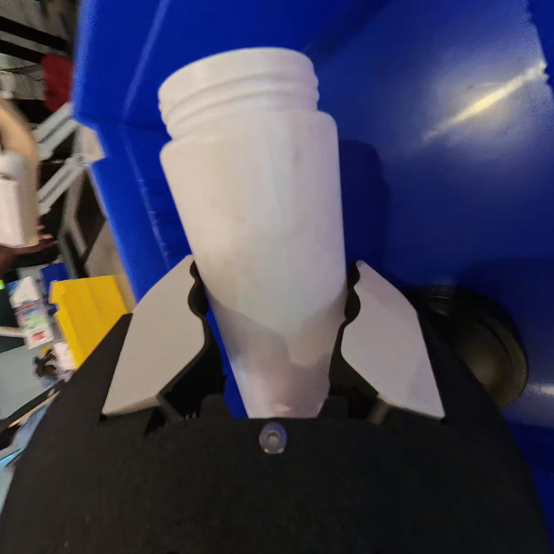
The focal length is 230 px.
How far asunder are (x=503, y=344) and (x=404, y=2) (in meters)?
0.162

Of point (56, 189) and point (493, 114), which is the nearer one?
point (493, 114)

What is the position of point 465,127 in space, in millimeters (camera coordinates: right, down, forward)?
(85, -68, 105)

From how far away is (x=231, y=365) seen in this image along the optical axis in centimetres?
11.9

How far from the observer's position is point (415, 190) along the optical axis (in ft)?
0.405

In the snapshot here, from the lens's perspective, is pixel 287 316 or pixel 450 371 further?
pixel 287 316

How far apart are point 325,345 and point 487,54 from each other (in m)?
0.139

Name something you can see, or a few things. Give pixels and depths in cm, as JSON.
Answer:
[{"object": "blue plastic bin", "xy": [449, 209], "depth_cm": 11.6}, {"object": "black round lid", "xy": [491, 353], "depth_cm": 10.2}]

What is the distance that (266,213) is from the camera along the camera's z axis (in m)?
0.075

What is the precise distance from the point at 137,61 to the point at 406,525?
0.204 meters

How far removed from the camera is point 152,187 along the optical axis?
0.165 meters

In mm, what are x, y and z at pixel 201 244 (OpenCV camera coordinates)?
(-28, -12, 87)

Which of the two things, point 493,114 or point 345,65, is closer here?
point 493,114

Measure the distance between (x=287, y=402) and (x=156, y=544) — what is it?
0.080 metres

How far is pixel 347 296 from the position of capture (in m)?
0.112

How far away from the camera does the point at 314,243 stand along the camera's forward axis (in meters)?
0.085

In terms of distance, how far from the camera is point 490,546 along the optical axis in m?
0.037

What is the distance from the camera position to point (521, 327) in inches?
4.30
